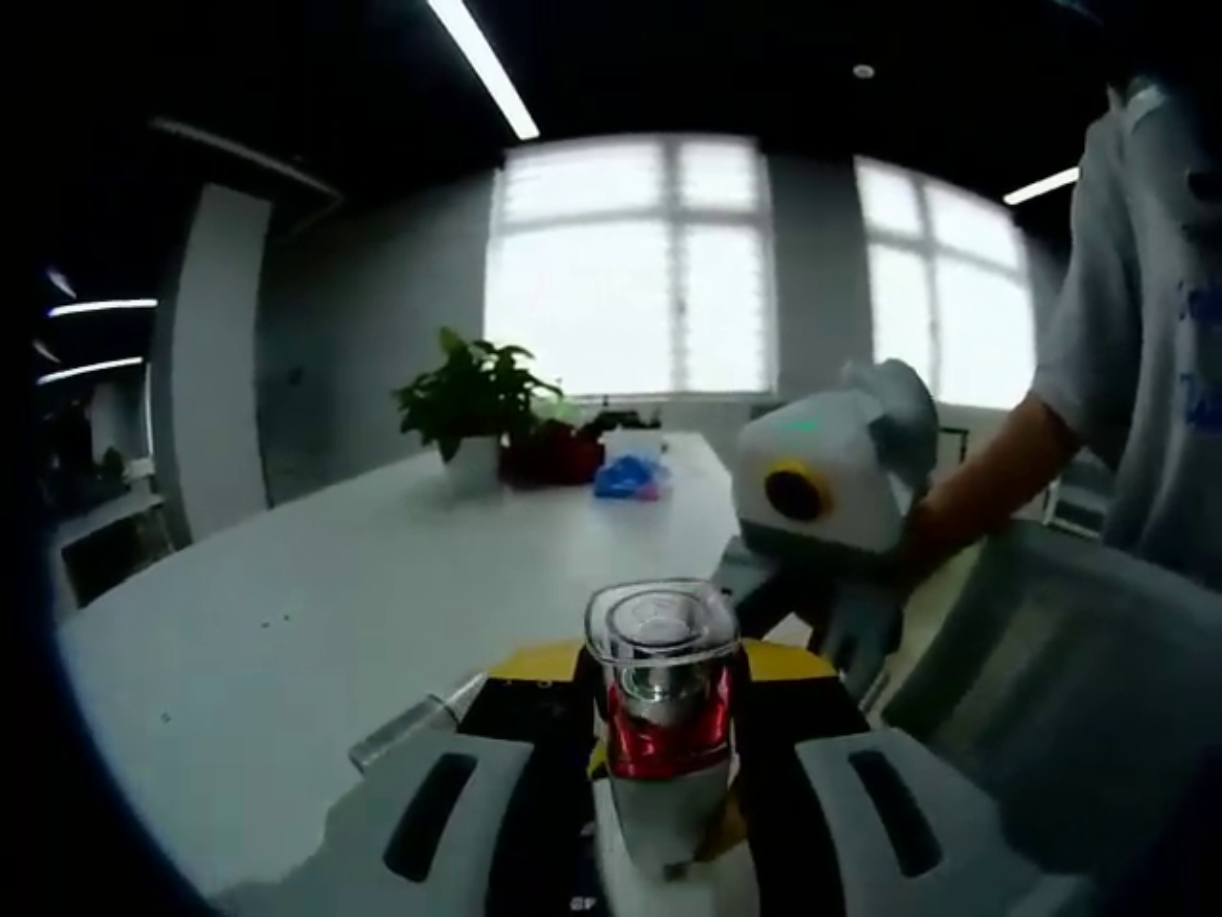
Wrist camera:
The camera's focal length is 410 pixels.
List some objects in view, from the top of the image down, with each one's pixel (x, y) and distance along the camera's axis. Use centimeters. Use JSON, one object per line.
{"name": "green potted plant", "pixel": [482, 394], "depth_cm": 85.3}
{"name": "blue plastic bag", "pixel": [632, 478], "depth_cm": 77.9}

